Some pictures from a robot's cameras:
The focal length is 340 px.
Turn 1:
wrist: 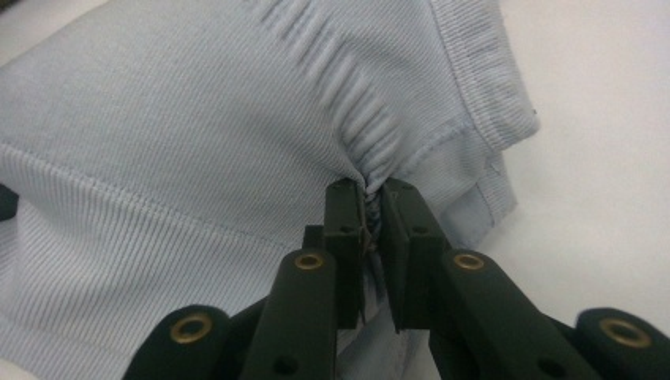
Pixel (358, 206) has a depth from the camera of 0.089 m.
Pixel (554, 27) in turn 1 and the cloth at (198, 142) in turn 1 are 0.199 m apart.
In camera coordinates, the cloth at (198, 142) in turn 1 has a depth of 0.090 m.
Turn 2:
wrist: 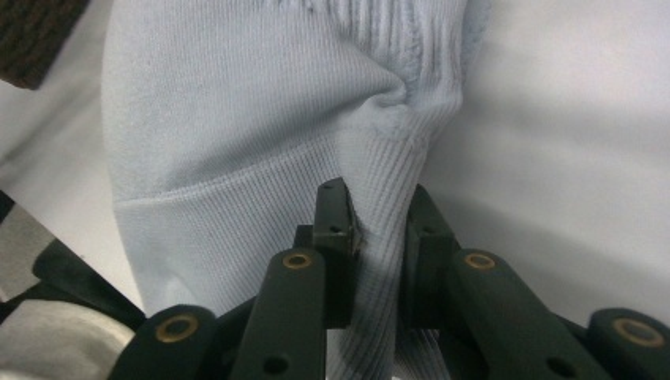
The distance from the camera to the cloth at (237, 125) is 0.115 m.
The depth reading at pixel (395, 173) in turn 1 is 0.110 m.
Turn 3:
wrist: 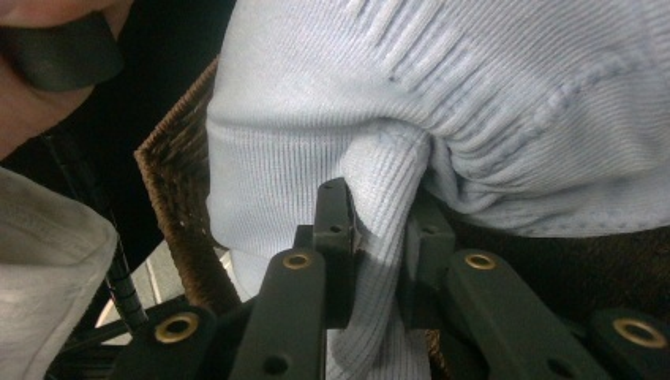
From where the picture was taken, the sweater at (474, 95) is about 0.079 m away.
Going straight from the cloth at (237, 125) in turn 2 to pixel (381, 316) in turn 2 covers 0.075 m.
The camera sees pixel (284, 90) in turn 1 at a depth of 0.105 m.
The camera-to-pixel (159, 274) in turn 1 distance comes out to 0.098 m.
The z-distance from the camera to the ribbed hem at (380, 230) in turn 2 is 0.084 m.
